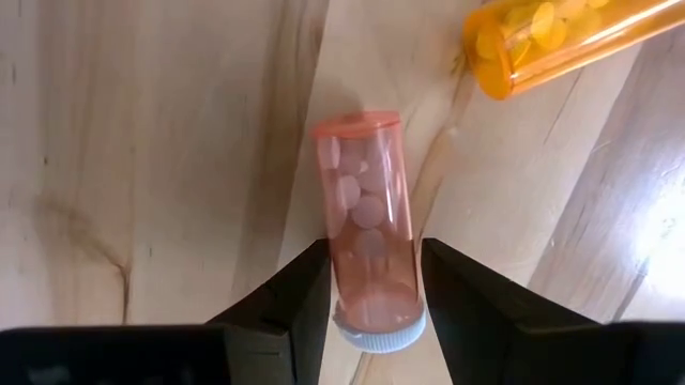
In real life, the pink bottle at x=379, y=317 is about 6.7 centimetres long.
A string stretched from the small orange bottle at x=531, y=37 to the white cap at x=371, y=342 would measure 8.9 centimetres.
Measured across, the pink bottle at x=379, y=317 comes to 2.3 centimetres.
From the lens, the white cap at x=371, y=342 is about 9.6 centimetres away.
Relative to the camera, the small orange bottle at x=531, y=37 sits at a depth of 8.3 centimetres.
